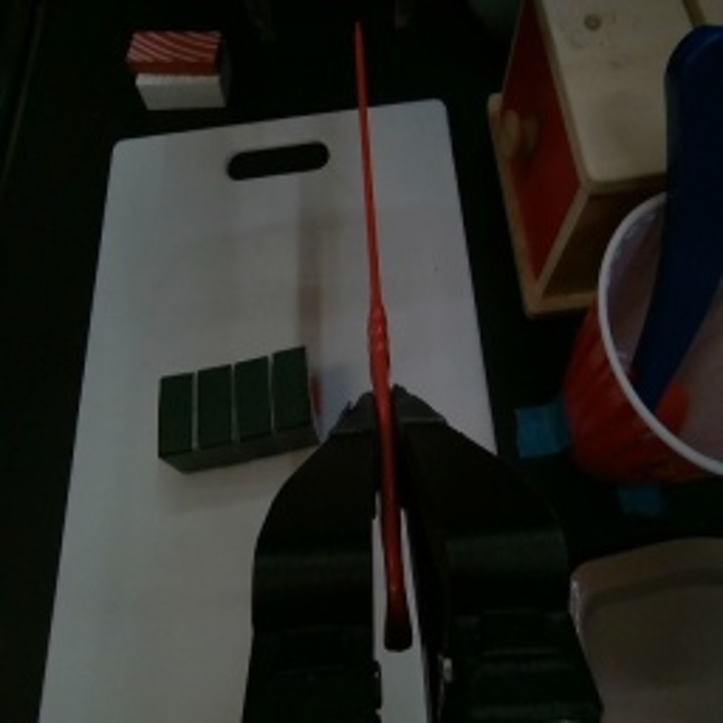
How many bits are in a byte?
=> Eight
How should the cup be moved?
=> Keep it upright
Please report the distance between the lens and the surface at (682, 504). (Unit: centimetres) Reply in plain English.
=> In camera coordinates, the surface at (682, 504) has a depth of 26 cm.
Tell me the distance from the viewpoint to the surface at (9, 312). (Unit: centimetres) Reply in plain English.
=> Looking through the camera, the surface at (9, 312) is about 33 cm away.
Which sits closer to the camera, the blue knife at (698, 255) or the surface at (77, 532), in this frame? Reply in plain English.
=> Of the blue knife at (698, 255) and the surface at (77, 532), the shallower in depth is the blue knife at (698, 255).
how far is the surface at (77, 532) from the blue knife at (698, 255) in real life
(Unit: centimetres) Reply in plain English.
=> The actual distance between the blue knife at (698, 255) and the surface at (77, 532) is close to 36 cm.
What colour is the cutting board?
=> The cutting board is white.
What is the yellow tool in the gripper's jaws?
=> The tool in the jaws is red, not yellow, and looks like a thin knife.
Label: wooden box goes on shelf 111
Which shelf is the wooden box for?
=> Shelf 111
